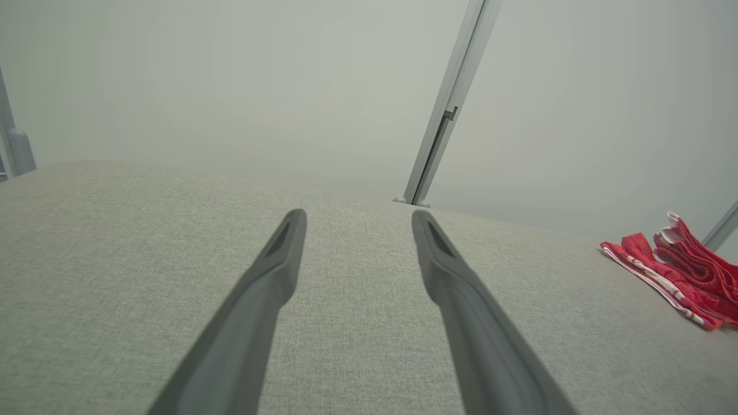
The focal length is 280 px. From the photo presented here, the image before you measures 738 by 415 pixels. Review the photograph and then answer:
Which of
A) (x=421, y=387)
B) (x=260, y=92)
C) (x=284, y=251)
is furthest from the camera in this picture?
(x=260, y=92)

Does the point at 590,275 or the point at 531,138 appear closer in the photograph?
the point at 590,275

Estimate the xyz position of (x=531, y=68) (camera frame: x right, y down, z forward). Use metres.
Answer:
(0.386, -0.305, 0.655)

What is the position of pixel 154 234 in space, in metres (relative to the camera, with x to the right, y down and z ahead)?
(-0.208, 0.036, 0.271)

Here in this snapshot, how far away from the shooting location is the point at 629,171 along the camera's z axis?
791 mm

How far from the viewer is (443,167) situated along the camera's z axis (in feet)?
2.505

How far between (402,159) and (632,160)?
0.659 metres

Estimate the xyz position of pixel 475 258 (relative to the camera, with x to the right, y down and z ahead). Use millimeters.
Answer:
(135, 76, 353)

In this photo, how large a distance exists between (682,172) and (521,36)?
681mm

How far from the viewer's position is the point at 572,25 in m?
0.615

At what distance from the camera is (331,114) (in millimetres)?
677

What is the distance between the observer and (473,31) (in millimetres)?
616

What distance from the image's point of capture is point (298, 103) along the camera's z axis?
0.661 metres

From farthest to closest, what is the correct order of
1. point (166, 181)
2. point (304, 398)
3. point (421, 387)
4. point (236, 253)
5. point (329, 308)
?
1. point (166, 181)
2. point (236, 253)
3. point (329, 308)
4. point (421, 387)
5. point (304, 398)

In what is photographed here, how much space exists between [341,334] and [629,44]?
0.893 m

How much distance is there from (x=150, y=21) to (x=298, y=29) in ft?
1.006

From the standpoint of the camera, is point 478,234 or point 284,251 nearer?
point 284,251

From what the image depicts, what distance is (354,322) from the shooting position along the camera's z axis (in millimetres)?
232

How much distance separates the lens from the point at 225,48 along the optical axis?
1.967 ft

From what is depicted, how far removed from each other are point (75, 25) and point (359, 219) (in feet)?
2.436

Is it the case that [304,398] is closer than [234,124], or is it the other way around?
[304,398]

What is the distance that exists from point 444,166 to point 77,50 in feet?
2.917

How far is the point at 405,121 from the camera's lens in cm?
69.3
